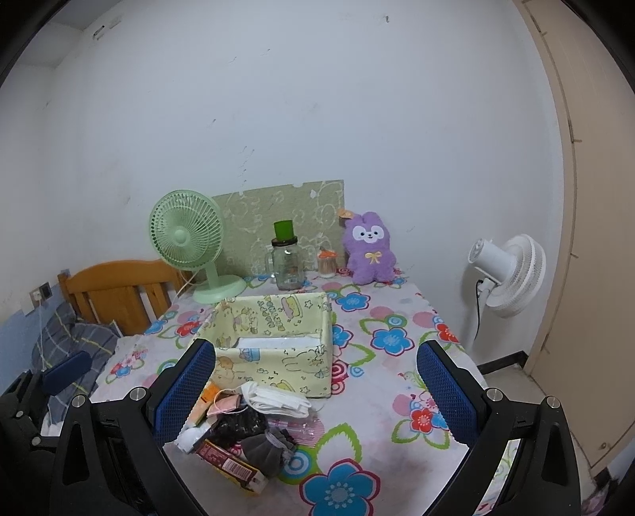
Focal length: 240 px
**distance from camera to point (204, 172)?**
68.7 centimetres.

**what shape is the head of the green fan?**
round

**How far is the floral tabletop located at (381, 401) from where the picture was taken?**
29.7 centimetres.

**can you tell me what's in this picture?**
a robot gripper's view of a table with a flowery cover, holding a green fan, a glass jar, a purple plush toy, a fabric-lined bin and a pile of small items, with a white fan off to the right.

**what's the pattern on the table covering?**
it has colorful flowers and green leaf shapes on a pale background.

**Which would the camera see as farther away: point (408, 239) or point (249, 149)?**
Point (408, 239).

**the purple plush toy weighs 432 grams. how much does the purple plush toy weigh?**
it weighs 432 grams.

